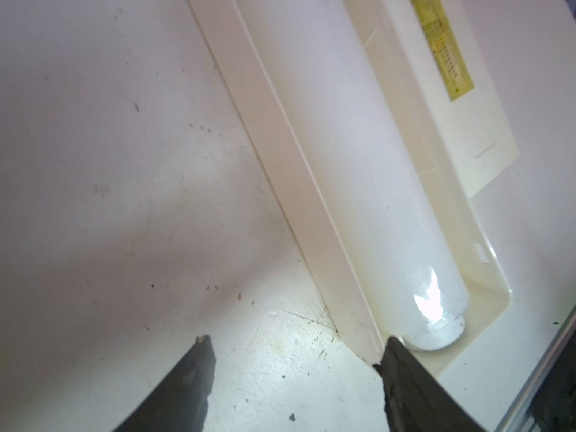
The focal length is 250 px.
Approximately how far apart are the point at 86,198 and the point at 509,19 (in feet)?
1.410

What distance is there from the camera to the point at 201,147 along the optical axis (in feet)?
0.523

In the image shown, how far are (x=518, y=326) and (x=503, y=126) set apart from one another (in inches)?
6.84

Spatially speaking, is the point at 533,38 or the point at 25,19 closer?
the point at 25,19

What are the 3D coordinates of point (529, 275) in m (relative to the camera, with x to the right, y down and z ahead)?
(0.236, 0.055, 0.234)

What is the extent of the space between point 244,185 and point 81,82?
0.354 ft

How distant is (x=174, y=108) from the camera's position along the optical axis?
0.157 meters

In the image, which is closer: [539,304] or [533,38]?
[539,304]

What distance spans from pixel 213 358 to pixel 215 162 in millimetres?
108

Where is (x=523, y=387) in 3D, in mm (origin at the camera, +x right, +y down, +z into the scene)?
(215, 147, 219)

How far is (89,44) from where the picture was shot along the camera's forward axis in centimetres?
14.7

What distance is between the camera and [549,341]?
0.234m

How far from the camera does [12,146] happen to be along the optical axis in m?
0.134

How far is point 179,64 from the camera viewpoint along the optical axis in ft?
0.526

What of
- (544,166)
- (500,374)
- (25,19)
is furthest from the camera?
(544,166)

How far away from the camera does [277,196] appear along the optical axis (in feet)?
0.559

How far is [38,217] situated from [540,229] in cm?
40.8

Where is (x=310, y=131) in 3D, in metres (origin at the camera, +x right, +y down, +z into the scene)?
(0.011, -0.038, 0.116)

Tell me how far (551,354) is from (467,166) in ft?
0.702

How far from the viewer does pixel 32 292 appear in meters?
0.131

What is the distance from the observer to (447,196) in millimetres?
145

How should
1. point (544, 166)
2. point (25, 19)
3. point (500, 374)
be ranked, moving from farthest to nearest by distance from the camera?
1. point (544, 166)
2. point (500, 374)
3. point (25, 19)

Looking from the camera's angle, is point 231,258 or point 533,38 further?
point 533,38
